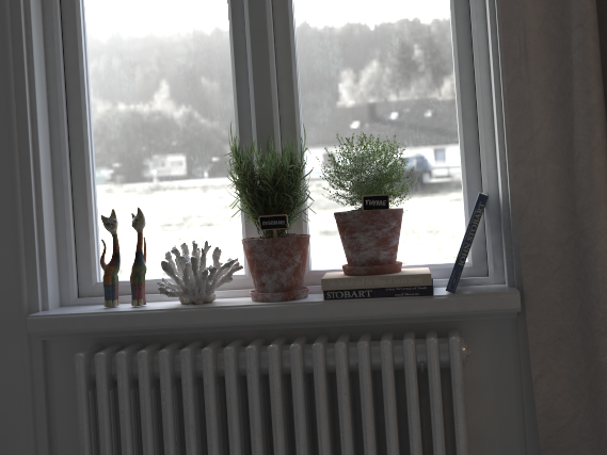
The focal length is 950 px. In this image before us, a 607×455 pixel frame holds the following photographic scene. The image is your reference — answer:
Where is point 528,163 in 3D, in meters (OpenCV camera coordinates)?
(0.47, -0.13, 1.96)

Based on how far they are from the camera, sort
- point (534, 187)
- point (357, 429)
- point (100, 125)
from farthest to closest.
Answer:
point (100, 125) > point (357, 429) > point (534, 187)

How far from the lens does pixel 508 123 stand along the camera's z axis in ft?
6.67

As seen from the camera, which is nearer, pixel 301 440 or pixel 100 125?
pixel 301 440

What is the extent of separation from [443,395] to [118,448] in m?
0.73

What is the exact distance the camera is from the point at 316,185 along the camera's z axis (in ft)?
7.32

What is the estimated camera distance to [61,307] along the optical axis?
2258 millimetres

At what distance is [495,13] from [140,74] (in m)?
0.85

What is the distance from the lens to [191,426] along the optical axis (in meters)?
2.03

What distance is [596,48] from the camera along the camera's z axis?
1.89 metres

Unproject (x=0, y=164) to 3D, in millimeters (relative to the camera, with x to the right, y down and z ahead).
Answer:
(-703, -146, 2182)

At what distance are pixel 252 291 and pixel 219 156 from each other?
1.13ft

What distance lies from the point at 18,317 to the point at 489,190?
111cm

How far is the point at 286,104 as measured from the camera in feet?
7.25

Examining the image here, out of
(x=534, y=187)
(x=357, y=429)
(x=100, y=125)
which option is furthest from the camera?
(x=100, y=125)

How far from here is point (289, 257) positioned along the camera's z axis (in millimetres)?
2071

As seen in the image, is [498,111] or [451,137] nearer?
[498,111]

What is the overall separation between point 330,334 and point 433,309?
0.26 metres

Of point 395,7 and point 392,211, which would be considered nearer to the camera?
point 392,211

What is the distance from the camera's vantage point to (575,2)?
1.89m

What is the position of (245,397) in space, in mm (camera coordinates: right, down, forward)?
(-128, 376, 2111)

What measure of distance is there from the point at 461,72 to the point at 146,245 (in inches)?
33.6

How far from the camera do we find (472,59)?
2.15 meters
